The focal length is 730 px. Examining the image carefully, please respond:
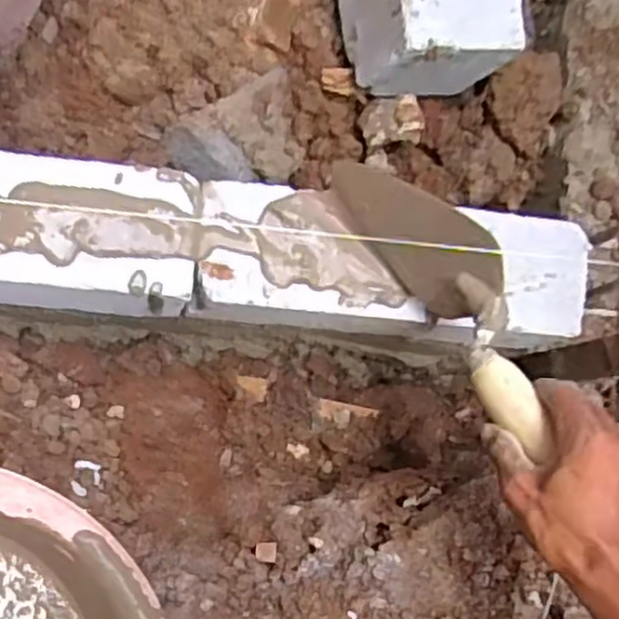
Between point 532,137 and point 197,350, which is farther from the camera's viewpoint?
point 532,137

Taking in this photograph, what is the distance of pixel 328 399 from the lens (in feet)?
2.512

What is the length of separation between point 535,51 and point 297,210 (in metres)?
0.392

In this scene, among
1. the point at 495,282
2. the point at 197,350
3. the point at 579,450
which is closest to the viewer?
the point at 579,450

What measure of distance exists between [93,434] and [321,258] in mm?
273

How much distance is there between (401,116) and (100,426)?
442 mm

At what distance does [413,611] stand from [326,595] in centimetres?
7.2

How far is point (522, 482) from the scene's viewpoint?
1.618ft

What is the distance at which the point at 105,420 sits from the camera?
0.692 metres

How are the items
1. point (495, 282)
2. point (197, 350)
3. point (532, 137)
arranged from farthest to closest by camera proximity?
point (532, 137)
point (197, 350)
point (495, 282)

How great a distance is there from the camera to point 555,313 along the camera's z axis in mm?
681

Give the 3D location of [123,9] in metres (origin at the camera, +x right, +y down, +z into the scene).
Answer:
(-0.188, -0.281, 0.774)

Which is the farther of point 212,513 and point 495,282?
point 212,513

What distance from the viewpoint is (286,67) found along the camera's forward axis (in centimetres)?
83.5

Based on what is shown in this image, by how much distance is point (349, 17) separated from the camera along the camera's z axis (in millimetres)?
823

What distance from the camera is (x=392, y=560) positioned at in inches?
23.46

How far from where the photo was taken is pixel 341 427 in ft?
2.491

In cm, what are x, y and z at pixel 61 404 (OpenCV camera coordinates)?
(-24.5, 9.3, 68.9)

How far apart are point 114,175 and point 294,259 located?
15.7cm

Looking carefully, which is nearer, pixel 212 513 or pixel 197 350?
pixel 212 513

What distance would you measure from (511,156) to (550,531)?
536 mm

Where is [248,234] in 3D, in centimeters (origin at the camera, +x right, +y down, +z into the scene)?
(-5.3, -5.5, 61.3)

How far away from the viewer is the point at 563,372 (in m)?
0.691
